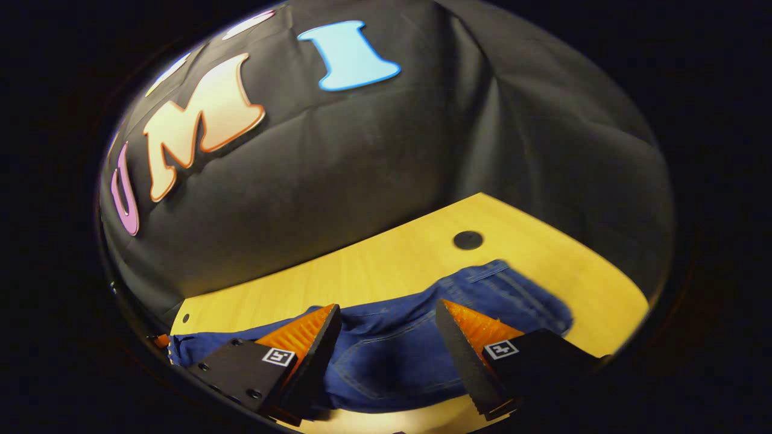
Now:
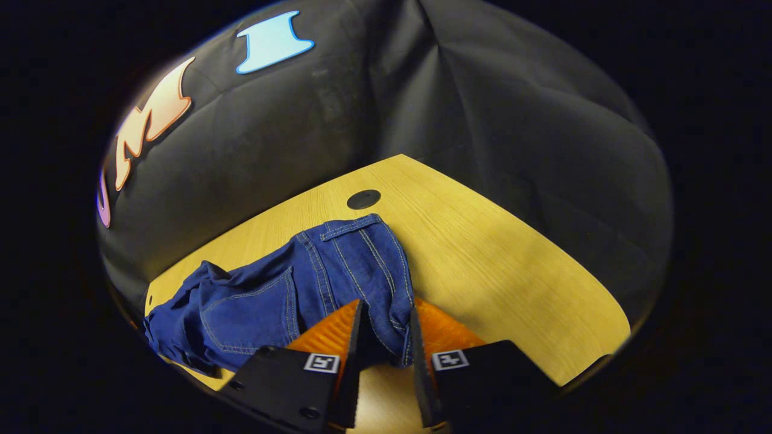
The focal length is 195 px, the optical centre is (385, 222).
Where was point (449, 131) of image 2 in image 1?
[512, 167]
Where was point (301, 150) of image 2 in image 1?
[393, 186]
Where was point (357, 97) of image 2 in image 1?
[441, 135]
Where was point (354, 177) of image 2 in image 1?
[445, 216]
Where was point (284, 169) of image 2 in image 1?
[375, 204]
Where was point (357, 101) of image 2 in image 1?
[441, 139]
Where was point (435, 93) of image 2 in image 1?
[500, 131]
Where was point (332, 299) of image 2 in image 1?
hidden
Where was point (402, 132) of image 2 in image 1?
[476, 170]
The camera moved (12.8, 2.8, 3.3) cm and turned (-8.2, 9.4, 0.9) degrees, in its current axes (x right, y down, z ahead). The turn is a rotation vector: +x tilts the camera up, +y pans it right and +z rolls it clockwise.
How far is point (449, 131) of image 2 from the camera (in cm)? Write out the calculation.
Match in image 1: (512, 167)
Lens distortion: too large to triangulate
Depth: about 50.1 cm
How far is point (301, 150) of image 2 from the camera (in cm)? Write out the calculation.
Match in image 1: (393, 186)
Lens distortion: too large to triangulate
Depth: about 37.1 cm
